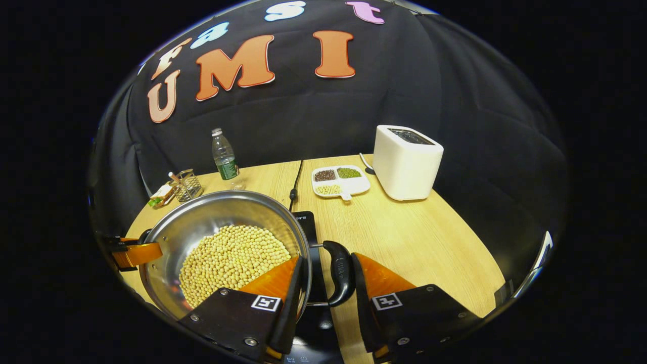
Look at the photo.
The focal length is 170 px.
- Tell me if point <372, 96> is farther away than point <362, 141>.
- No.
- How far is point <244, 119> from me, looking through this camera, in cm? No need to be exact.
- 51 centimetres.
- Based on this photo, what's the distance between point <360, 249> and point <372, 96>, in cm? No need to be exact.
- 61 centimetres.
- Is point <271, 155> more distant from the camera than 32 centimetres?
- Yes.
- Measure point <362, 141> to point <271, 155>, straight line. Give it in cm. No need to be exact.
- 38 centimetres.
- Check: point <360, 249> nearer than 10 centimetres to camera?
- No.
